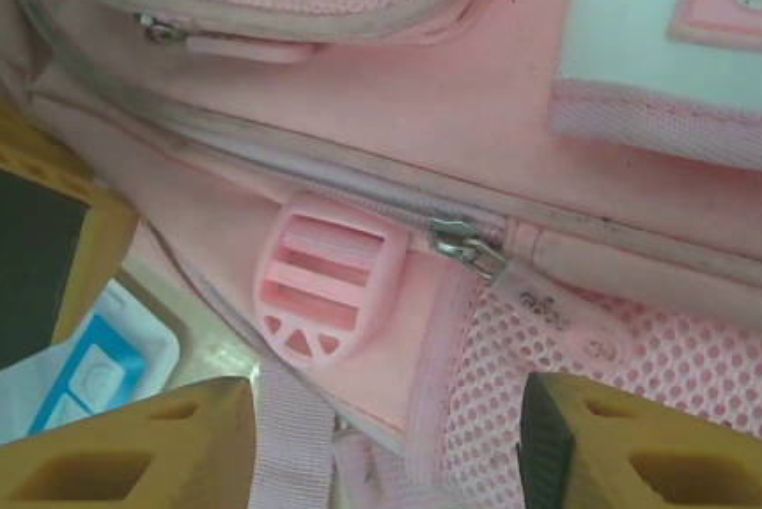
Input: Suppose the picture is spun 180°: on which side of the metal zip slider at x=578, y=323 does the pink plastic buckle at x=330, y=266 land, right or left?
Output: right
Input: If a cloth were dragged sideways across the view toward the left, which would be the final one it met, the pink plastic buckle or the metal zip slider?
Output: the pink plastic buckle
